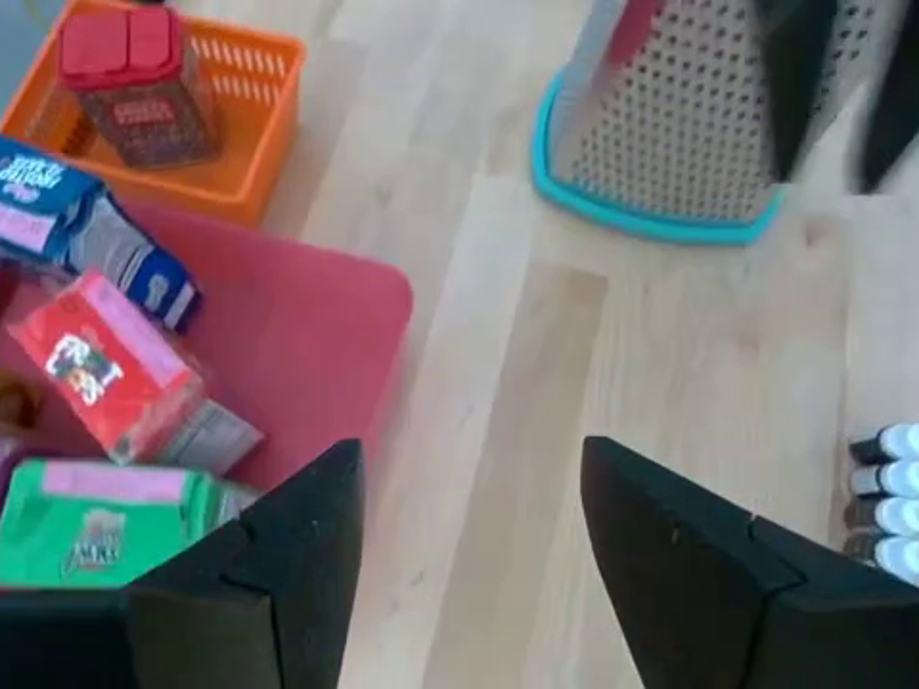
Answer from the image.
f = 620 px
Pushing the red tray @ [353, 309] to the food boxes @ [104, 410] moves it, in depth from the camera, closer
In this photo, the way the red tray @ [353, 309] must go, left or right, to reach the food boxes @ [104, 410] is left.
